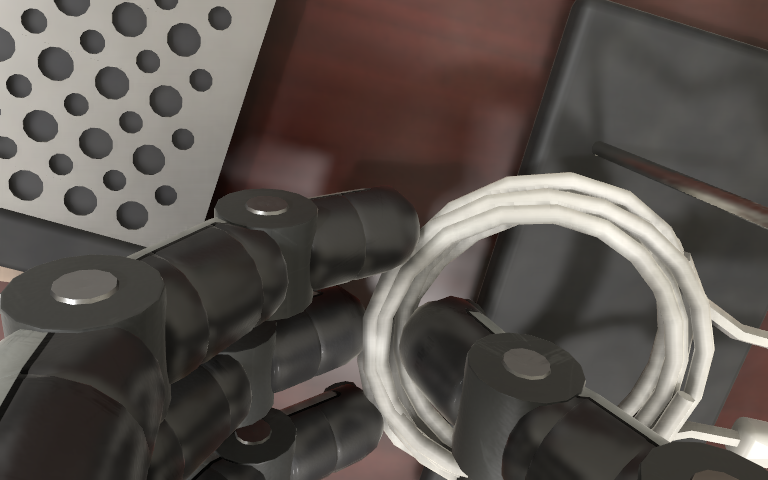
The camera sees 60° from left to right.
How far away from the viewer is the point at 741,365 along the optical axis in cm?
18.1

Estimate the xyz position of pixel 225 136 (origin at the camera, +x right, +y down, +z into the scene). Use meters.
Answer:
(-0.031, -0.020, 0.131)

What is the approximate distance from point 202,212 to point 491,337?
0.062 m

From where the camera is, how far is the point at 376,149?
147mm

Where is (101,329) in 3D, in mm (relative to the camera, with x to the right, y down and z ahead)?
(-30, 9, 71)

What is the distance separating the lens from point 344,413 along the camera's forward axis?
0.134 metres

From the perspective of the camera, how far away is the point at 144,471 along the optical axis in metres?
0.064

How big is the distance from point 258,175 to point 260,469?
0.198 ft

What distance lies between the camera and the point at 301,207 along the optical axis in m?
0.106

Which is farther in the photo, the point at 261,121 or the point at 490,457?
the point at 261,121

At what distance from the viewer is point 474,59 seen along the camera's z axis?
14.5 centimetres

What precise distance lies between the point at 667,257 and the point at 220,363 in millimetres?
82

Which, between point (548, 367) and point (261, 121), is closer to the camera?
point (548, 367)

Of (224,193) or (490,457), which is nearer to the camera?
(490,457)

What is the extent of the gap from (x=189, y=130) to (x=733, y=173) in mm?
124

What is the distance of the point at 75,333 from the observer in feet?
0.228

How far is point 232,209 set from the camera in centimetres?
10.3

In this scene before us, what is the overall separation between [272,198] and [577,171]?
0.076 m

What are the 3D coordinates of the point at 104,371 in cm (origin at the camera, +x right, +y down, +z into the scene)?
(-2.7, 1.3, 6.5)

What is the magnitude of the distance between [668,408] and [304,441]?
0.072 meters

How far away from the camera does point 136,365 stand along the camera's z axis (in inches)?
2.73
